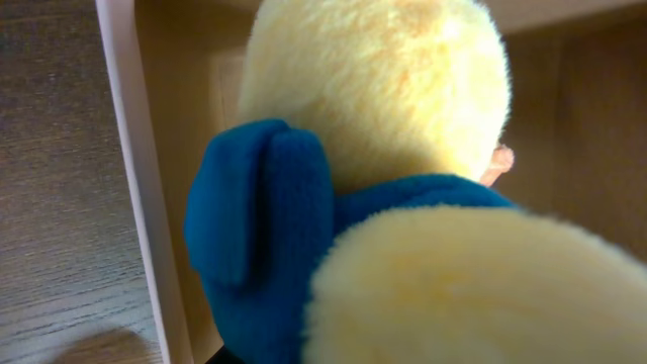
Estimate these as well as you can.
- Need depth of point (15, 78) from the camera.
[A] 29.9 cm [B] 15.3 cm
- [B]
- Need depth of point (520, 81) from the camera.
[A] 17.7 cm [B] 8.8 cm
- [A]
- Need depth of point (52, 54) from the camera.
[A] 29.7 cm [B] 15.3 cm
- [B]
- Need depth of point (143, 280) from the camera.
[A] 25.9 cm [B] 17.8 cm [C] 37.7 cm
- [B]
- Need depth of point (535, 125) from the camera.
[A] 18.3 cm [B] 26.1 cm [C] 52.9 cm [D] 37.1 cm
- [A]
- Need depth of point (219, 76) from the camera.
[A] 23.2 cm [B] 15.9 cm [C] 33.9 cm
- [B]
